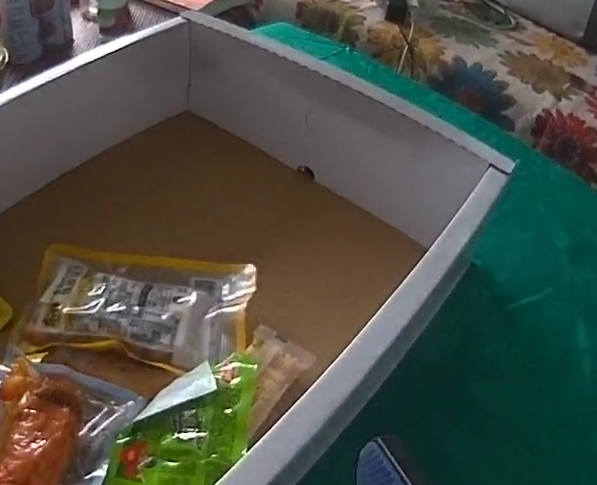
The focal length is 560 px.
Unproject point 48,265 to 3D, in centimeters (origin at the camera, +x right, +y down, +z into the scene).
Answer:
(-18.1, 1.5, 38.2)

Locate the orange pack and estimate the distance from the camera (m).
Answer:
[25, 458], 0.253 m

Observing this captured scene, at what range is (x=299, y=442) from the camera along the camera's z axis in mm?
225

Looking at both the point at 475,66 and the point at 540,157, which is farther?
the point at 475,66

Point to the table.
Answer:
[571,458]

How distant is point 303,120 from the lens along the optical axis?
0.47 m

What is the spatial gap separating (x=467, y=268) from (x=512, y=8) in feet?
3.25

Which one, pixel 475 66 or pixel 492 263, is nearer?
pixel 492 263

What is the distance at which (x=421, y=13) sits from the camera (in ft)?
3.29

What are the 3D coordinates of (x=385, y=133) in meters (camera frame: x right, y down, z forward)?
(0.069, -0.083, 0.427)

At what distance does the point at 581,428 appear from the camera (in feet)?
1.18

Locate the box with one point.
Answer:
(391,312)

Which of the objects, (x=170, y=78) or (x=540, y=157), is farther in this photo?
(x=540, y=157)

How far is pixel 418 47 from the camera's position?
92.7cm

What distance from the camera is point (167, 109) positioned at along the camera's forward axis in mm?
533

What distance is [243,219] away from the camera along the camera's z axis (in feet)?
1.47

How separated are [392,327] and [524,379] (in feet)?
0.57

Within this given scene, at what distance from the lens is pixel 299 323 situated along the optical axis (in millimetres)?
386

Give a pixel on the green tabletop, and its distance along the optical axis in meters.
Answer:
(571, 414), 0.367 meters

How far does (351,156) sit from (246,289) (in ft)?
0.50

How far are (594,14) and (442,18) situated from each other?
38.1 centimetres
